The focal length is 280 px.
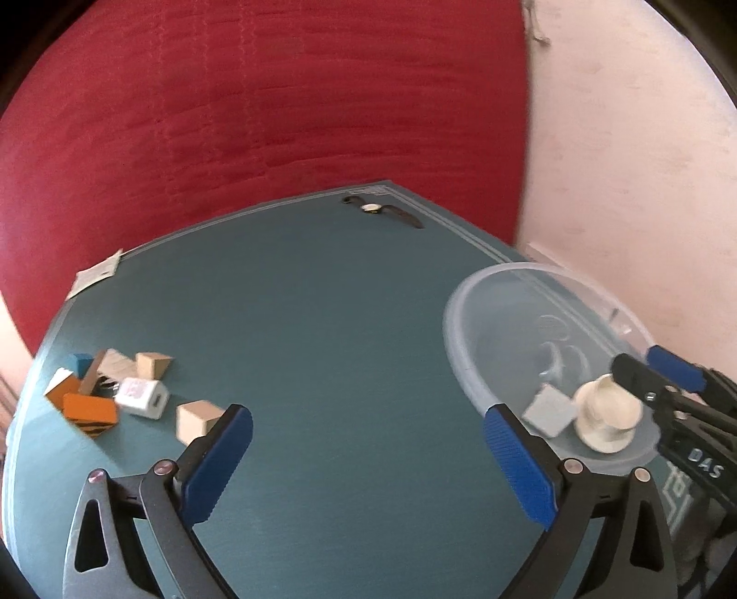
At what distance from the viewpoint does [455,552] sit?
0.370 feet

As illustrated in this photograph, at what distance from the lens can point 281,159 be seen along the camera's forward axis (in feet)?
1.64

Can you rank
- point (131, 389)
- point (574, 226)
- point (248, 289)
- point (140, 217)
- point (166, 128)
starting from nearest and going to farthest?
point (131, 389), point (248, 289), point (166, 128), point (140, 217), point (574, 226)

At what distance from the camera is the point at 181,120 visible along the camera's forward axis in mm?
357

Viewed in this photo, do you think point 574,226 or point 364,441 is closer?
point 364,441

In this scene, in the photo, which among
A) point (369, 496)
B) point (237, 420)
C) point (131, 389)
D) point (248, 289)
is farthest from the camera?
point (248, 289)

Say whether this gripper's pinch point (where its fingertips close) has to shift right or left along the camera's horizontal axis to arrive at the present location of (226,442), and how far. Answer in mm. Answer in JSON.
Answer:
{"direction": "left", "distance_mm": 49}

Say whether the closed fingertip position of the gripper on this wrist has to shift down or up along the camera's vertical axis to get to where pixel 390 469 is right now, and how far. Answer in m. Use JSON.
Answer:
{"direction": "down", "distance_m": 0.053}

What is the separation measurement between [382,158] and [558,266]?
0.62 meters

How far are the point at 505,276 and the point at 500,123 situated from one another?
0.67 m

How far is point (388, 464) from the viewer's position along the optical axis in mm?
158

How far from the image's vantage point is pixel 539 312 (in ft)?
0.83

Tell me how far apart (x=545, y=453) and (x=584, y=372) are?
18.3 cm

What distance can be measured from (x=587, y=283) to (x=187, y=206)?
69.1 centimetres

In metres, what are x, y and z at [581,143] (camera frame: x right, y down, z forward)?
(0.590, -0.502, 0.506)

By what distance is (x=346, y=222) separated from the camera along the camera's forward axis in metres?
0.42

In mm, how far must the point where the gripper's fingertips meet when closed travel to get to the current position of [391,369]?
85

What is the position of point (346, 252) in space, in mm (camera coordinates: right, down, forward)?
(-31, -90, 350)

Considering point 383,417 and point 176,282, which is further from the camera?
point 176,282

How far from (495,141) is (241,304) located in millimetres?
785

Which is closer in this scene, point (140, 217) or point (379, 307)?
point (379, 307)

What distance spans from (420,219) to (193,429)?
16.25 inches

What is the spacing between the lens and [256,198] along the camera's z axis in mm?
526

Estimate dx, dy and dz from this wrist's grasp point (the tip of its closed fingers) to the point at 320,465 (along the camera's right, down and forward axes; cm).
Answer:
(-3.0, 5.2, 2.7)

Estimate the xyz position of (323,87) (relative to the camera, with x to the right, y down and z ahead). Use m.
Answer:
(-0.097, -0.485, 0.427)

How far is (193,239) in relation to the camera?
0.42 m

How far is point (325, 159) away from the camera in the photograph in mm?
533
